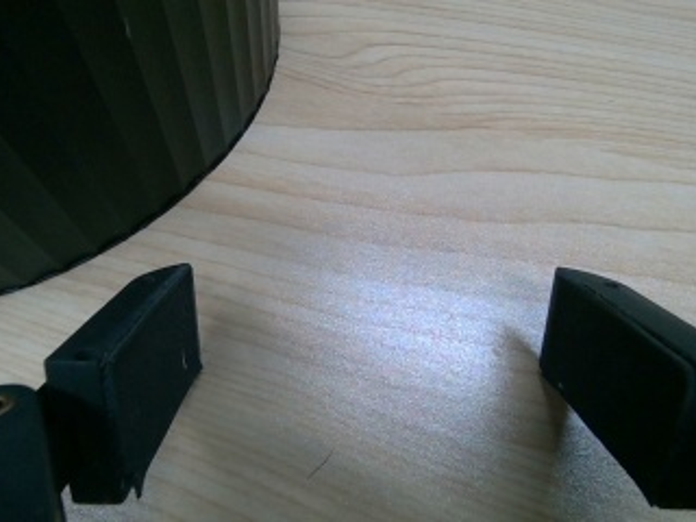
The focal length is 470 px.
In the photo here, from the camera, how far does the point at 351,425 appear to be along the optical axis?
9.5 centimetres

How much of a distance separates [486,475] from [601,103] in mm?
114

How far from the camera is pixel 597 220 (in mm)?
123

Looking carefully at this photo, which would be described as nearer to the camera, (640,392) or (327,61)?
(640,392)

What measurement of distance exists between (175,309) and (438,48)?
12.2 centimetres

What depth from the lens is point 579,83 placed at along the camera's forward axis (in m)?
0.15

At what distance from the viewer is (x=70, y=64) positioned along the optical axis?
0.244 feet

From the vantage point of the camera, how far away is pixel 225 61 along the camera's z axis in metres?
0.11

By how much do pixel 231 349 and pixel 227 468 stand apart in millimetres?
24

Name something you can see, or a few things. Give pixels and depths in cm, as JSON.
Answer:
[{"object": "bin wall", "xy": [33, 120], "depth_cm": 7.6}]

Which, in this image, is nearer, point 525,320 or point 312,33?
point 525,320

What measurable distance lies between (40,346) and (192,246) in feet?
0.13

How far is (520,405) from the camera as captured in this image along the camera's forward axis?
9.9 cm

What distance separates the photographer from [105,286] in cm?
10.7

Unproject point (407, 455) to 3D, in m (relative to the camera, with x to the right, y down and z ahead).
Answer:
(0.012, 0.038, 0.093)

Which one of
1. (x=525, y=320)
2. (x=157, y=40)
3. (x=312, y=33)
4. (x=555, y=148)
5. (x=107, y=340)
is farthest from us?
(x=312, y=33)

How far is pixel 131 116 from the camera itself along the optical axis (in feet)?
0.30

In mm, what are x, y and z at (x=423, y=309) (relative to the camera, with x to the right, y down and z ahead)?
(17, 11, 108)
